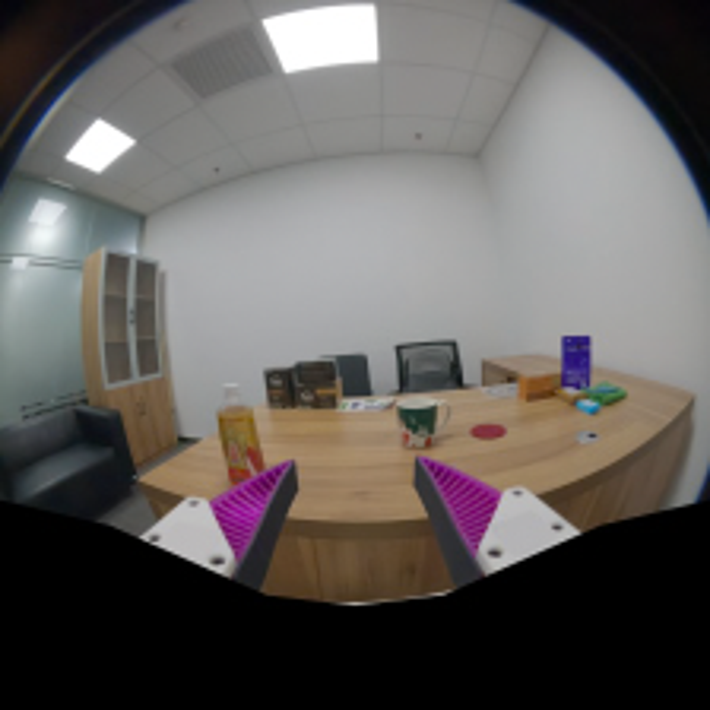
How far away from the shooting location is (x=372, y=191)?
200.3 centimetres

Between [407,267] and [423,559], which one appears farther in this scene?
[407,267]

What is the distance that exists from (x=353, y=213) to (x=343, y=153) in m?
0.640

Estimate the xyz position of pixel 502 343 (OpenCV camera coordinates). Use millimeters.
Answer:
(1192, -78, 2049)

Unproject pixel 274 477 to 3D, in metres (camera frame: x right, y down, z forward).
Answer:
(-0.041, 0.061, 0.123)

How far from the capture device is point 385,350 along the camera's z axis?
6.874ft

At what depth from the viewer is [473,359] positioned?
6.787 feet

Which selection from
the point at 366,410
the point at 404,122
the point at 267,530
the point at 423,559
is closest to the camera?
the point at 267,530

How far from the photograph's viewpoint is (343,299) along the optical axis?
2.081m

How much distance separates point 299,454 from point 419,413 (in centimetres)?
27.0

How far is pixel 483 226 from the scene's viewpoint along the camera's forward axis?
1.981 meters

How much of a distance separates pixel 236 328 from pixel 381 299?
3.968 ft

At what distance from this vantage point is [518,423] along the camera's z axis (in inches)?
23.42

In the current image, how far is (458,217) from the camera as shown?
1986mm

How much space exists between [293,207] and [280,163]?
0.503 metres

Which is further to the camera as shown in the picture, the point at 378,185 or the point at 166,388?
the point at 166,388

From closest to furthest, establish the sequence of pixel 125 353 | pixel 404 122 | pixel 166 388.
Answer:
pixel 404 122, pixel 125 353, pixel 166 388

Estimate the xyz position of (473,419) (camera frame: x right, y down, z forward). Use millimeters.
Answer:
(312, 177, 679)

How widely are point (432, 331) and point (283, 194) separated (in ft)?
5.557

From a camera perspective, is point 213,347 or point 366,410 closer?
point 366,410

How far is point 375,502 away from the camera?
0.371 meters

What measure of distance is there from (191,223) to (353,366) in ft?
6.758

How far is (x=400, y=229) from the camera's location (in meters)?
2.018
